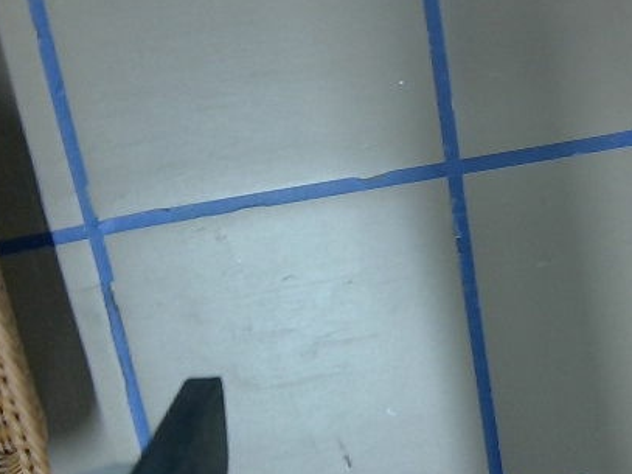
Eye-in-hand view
Let me know the depth of the spot at (378, 196). (in cm)
Answer:
47.7 centimeters
The spot at (160, 98): less than 30 centimeters from camera? (Y/N)
Answer:
N
does the spot at (489, 453) exceed 100 centimeters in distance from the camera
(Y/N)
Answer:
N
Of the spot at (83, 429) and the spot at (454, 87), which lies nearer to the camera?
Answer:
The spot at (454, 87)
What's the z-distance of the spot at (272, 215) from the camera, in cm?
Answer:
48.7 centimeters
Estimate the distance between the camera and the spot at (270, 333). (in cm)
Answer:
50.8 centimeters
Say how far the spot at (454, 87) is from the spot at (270, 333). (in cm)
Answer:
20.7 centimeters
